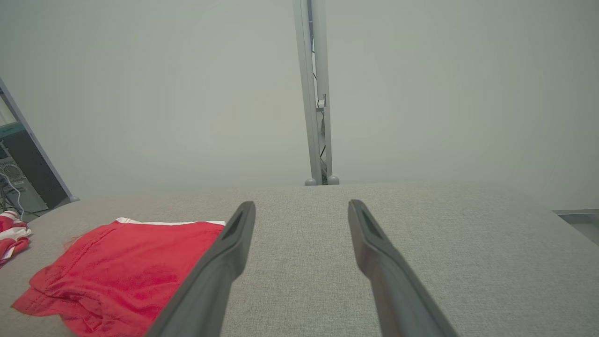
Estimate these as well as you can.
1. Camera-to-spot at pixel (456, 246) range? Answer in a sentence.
It's about 0.285 metres away.
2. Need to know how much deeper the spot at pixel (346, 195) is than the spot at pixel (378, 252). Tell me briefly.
By about 0.359 metres.
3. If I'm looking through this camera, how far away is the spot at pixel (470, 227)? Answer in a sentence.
Its depth is about 0.317 metres.
